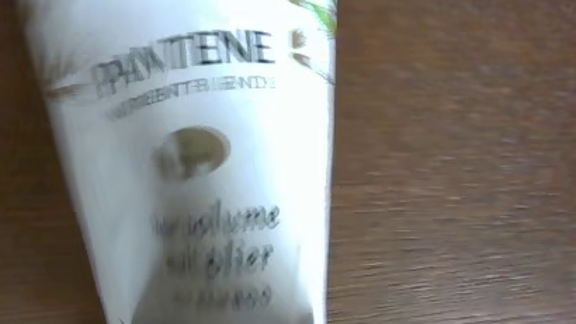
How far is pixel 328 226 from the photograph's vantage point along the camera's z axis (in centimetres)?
11.5

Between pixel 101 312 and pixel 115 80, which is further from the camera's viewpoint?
pixel 101 312

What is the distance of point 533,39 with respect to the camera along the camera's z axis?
0.125 meters

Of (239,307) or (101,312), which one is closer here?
(239,307)

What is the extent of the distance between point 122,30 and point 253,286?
2.06 inches

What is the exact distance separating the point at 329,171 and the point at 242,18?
0.147 feet

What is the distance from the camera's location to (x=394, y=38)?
0.120 m

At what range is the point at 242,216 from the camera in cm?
8.1

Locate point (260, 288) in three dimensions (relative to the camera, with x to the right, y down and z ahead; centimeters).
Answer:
(-0.5, 2.3, 8.0)

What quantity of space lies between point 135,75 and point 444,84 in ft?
0.255

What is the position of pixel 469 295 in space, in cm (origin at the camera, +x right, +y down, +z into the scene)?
(4.7, 3.5, 12.2)

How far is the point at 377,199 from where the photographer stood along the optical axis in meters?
0.119

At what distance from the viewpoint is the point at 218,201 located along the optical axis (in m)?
0.080

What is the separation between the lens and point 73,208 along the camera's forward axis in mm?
109

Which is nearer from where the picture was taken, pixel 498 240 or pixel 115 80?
pixel 115 80

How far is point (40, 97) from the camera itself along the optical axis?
108 millimetres

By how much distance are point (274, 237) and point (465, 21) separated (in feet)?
0.256

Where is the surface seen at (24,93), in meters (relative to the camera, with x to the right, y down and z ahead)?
(-0.066, -0.017, 0.108)

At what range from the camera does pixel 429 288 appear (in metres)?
0.121

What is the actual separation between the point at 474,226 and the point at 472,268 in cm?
1.1
